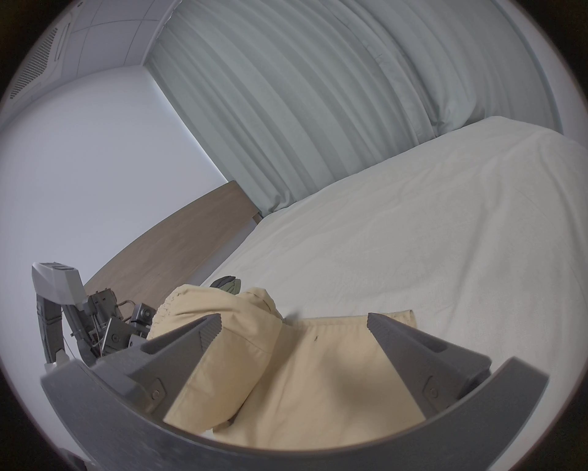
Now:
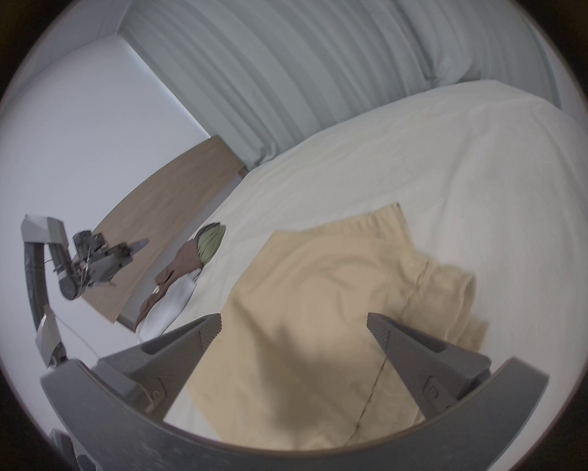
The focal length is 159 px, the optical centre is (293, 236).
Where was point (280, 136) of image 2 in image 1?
[294, 185]
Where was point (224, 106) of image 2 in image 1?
[242, 154]
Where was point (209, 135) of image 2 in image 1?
[226, 180]
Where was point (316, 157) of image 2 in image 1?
[330, 218]
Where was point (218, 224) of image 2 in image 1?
[233, 278]
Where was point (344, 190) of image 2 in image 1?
[361, 275]
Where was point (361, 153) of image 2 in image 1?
[377, 226]
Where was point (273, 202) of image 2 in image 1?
[289, 268]
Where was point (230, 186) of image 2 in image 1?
[244, 232]
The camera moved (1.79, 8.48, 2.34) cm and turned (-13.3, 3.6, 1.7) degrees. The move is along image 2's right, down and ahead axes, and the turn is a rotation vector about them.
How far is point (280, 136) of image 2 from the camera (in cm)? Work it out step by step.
In image 1: (294, 185)
Lens distortion: too large to triangulate
Depth ≈ 109.2 cm
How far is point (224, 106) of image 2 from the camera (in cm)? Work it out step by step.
In image 1: (242, 154)
Lens distortion: too large to triangulate
Depth ≈ 95.2 cm
